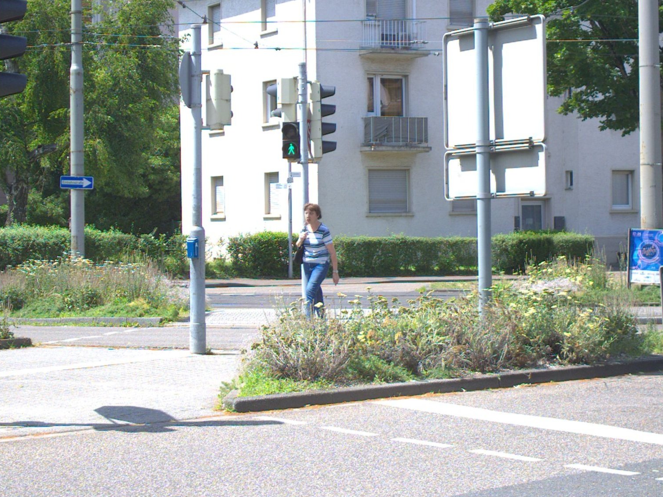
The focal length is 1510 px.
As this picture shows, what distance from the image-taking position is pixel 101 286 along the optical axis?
22.3m

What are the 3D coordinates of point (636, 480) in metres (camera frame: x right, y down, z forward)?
(1.75, 1.32, 8.68)

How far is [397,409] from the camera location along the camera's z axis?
11.8 m

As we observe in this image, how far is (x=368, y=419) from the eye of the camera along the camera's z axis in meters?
11.2

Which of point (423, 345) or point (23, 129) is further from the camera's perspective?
point (23, 129)

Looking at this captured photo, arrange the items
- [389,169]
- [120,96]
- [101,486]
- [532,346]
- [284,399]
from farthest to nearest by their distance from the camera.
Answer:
1. [389,169]
2. [120,96]
3. [532,346]
4. [284,399]
5. [101,486]

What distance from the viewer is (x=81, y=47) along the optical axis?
39542mm

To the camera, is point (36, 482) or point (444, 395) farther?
point (444, 395)

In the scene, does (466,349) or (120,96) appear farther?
(120,96)

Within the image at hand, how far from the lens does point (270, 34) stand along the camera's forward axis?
48258mm

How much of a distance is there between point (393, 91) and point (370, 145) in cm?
193

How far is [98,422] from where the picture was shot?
35.5ft

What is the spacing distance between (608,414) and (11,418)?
4.47 m

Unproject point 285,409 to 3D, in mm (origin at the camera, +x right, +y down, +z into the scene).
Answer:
(-353, 1232, 11616)

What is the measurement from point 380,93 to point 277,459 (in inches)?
1462

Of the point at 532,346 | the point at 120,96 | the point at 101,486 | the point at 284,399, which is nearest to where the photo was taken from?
the point at 101,486

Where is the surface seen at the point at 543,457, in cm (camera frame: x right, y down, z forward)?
(135, 132, 960)

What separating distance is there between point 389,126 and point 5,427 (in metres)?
35.3

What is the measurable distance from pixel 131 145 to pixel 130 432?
2981cm

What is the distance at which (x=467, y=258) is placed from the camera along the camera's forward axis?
4278 centimetres

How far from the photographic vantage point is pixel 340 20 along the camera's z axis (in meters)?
45.2

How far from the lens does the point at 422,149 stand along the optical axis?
45.8 metres

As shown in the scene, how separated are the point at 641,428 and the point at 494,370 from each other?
2.75 meters
